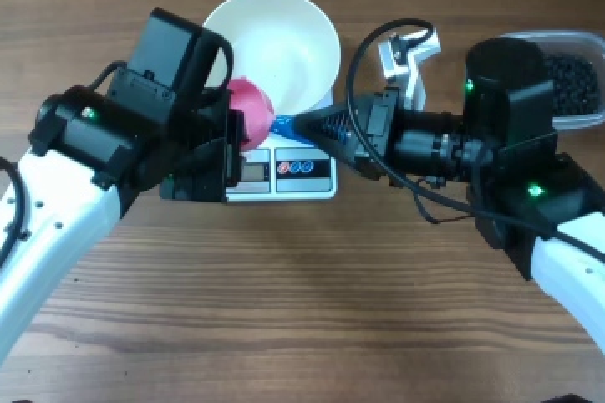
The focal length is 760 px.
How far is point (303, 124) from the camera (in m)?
0.706
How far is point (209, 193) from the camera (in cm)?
66.2
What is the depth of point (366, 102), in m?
0.671
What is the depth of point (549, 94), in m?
0.555
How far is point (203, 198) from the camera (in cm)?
66.5
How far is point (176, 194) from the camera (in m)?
0.676
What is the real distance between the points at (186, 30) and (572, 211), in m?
0.305
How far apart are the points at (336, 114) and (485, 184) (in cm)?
15.4
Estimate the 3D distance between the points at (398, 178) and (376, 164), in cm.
5.1
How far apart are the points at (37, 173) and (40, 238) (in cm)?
4.5
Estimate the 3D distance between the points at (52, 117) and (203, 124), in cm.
16.3
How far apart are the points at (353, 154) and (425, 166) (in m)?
0.062
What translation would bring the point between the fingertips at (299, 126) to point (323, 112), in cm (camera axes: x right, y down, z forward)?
2.0, -1.1, -1.6
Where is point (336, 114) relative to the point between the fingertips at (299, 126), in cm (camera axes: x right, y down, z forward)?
3.2, -0.9, -2.5
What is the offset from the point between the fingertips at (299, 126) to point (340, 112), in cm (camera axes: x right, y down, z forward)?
3.4, -1.0, -2.8
